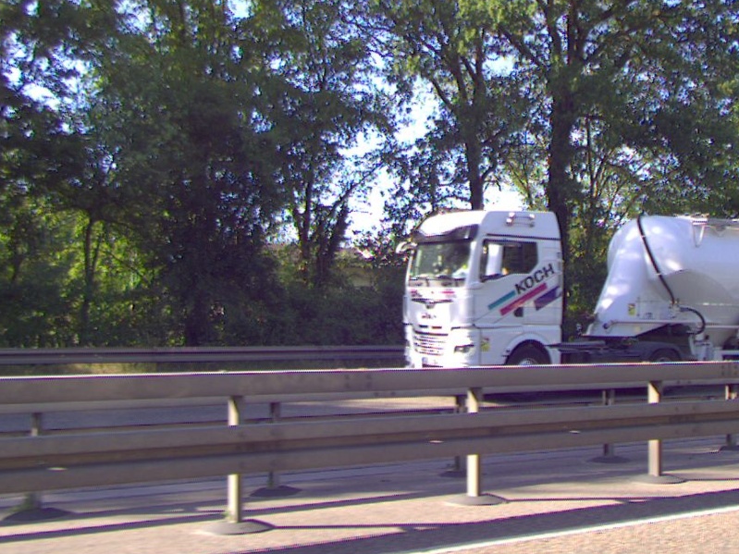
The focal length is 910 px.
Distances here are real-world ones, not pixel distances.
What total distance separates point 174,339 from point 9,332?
13.9ft

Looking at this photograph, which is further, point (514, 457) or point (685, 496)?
point (514, 457)

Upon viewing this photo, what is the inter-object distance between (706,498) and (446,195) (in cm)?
2552

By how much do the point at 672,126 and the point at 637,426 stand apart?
20.8m

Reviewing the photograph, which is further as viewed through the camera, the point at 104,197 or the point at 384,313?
the point at 384,313

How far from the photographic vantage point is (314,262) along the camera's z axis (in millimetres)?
29807

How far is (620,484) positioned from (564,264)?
35.0ft

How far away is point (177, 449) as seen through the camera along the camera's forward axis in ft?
19.0

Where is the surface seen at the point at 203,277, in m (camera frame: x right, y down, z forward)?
(-4.14, 0.01, 23.12)

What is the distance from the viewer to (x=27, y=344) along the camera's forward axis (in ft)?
61.0

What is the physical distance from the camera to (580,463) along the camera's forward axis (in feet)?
29.9

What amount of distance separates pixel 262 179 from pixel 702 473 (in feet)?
54.7

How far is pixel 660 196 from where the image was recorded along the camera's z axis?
3173cm

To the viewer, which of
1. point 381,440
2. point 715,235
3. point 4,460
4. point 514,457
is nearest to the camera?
point 4,460

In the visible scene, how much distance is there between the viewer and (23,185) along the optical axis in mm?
26449

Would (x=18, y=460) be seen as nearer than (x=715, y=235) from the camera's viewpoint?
Yes

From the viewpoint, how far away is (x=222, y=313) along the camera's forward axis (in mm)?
23904

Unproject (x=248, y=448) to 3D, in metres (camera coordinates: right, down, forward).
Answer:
(-0.79, 1.08, 6.00)

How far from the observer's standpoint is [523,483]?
7779mm

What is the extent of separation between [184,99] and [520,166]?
57.4ft

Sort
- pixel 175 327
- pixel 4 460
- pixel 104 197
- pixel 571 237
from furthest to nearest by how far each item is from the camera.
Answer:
pixel 175 327 > pixel 104 197 > pixel 571 237 > pixel 4 460

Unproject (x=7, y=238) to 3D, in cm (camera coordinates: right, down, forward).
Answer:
(-998, -101, 2567)

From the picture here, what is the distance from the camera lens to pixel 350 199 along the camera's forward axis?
33.9 metres
